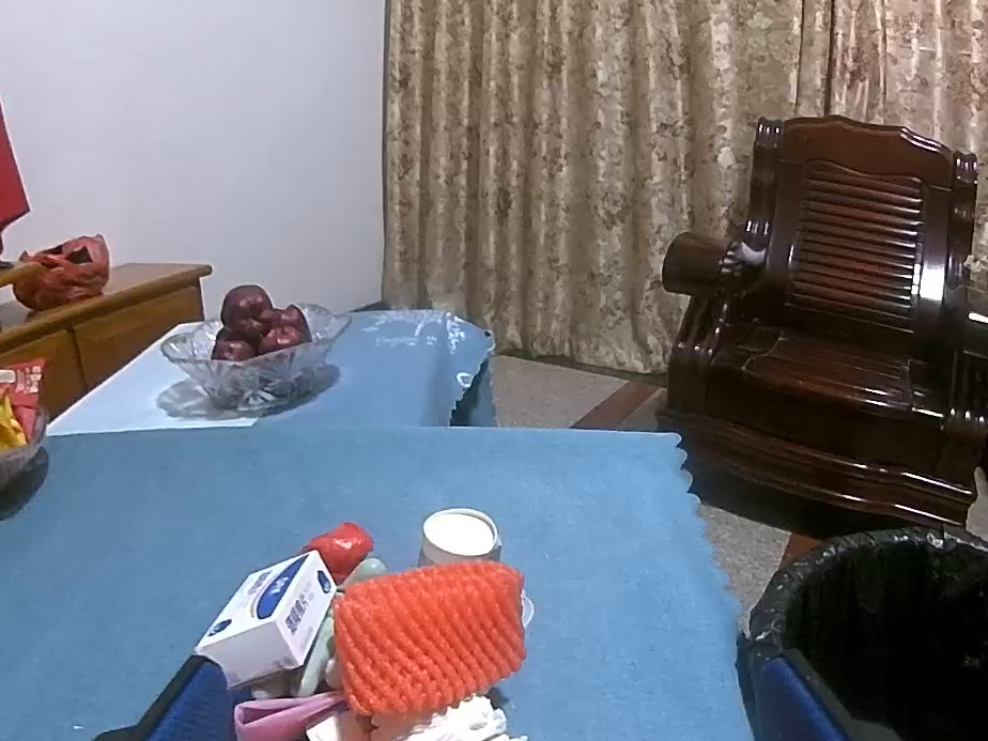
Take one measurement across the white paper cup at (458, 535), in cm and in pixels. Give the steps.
True span ≈ 5.4 cm
Edges: (421, 538), (498, 533)
Span in pixels = sqrt((498 - 421)^2 + (538 - 533)^2) = 77 px
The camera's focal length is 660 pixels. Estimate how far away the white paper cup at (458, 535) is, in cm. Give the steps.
Distance = focal length * true span / span in pixels = 660 * 5.4 / 77 = 46.3 cm
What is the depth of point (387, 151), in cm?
255.3
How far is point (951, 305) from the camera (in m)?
1.294
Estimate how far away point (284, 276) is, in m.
2.313
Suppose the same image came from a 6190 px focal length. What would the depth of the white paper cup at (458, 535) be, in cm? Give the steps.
Distance = focal length * true span / span in pixels = 6190 * 5.4 / 77 = 434.1 cm
